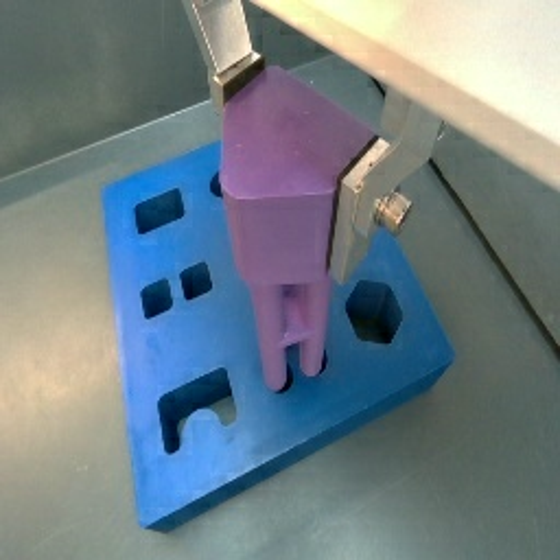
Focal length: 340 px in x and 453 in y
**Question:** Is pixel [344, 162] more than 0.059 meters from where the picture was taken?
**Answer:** Yes.

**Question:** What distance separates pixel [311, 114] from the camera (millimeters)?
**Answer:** 128 millimeters.

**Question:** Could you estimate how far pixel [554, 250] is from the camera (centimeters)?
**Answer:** 29 centimeters from the camera.

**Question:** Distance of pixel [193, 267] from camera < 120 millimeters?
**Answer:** No.

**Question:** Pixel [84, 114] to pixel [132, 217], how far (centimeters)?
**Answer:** My estimate is 17 centimeters.

